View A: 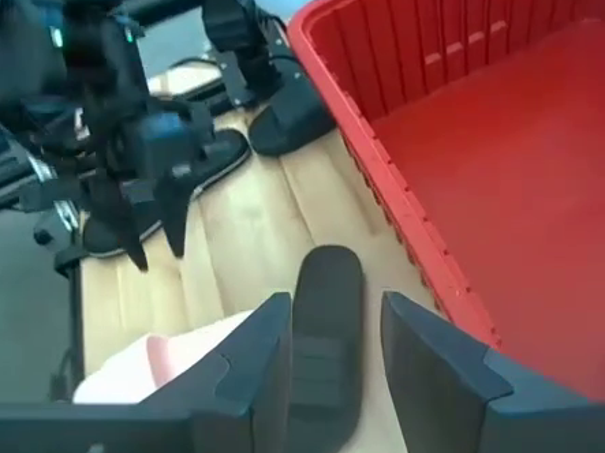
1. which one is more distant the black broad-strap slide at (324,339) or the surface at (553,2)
The surface at (553,2)
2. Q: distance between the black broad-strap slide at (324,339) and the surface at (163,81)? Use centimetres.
About 62.9 cm
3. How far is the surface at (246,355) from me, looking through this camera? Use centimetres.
About 7.1 cm
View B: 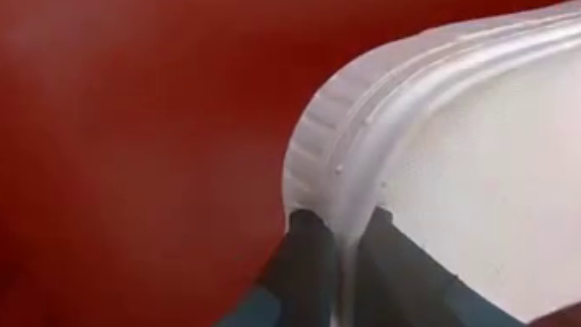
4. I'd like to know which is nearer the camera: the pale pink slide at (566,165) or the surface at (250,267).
The pale pink slide at (566,165)
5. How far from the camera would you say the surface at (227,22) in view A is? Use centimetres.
About 63.4 cm
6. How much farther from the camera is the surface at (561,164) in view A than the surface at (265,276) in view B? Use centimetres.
45.5 cm
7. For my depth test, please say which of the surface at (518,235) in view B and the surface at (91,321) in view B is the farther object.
The surface at (91,321) in view B
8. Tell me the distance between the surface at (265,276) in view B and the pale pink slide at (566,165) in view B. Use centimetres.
About 12.3 cm
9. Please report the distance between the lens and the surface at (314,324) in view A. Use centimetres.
About 48.1 cm
